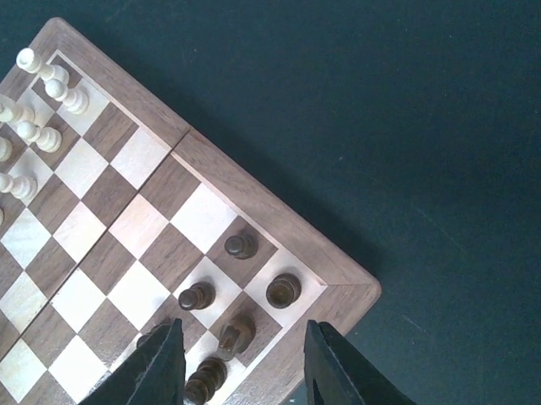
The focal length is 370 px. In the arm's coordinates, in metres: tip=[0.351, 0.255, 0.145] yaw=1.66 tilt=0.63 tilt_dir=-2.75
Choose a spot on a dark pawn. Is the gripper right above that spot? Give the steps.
Dark pawn: pixel (206, 380)
Where the gripper would land: (280, 309)
Gap right in the picture: about -0.039 m
Gap up in the picture: about -0.038 m
Picture right, in the arm's axes = (cos(yaw), sin(yaw)) = (cos(1.66), sin(1.66)) = (-0.089, 0.996)
Picture up, in the arm's axes = (-sin(yaw), cos(yaw)) = (-0.996, -0.089)
Move = gap right * picture right + gap up * picture up = -0.039 * (-0.089, 0.996) + (-0.038) * (-0.996, -0.089) = (0.041, -0.035) m
Target = tip + move = (0.351, 0.255) + (0.041, -0.035) = (0.392, 0.220) m
Distance to move = sqrt(0.041^2 + (-0.035)^2) = 0.054 m
Lined up (within 0.02 m)? 0.054 >= 0.02, so no
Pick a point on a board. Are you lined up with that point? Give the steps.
Board: pixel (88, 264)
Where the gripper would land: (280, 309)
Gap right in the picture: about -0.123 m
Gap up in the picture: about 0.022 m
Picture right, in the arm's axes = (cos(yaw), sin(yaw)) = (cos(1.66), sin(1.66)) = (-0.089, 0.996)
Picture up, in the arm's axes = (-sin(yaw), cos(yaw)) = (-0.996, -0.089)
Move = gap right * picture right + gap up * picture up = -0.123 * (-0.089, 0.996) + 0.022 * (-0.996, -0.089) = (-0.011, -0.124) m
Target = tip + move = (0.351, 0.255) + (-0.011, -0.124) = (0.340, 0.131) m
Distance to move = sqrt((-0.011)^2 + (-0.124)^2) = 0.124 m
Lined up (within 0.02 m)? 0.124 >= 0.02, so no
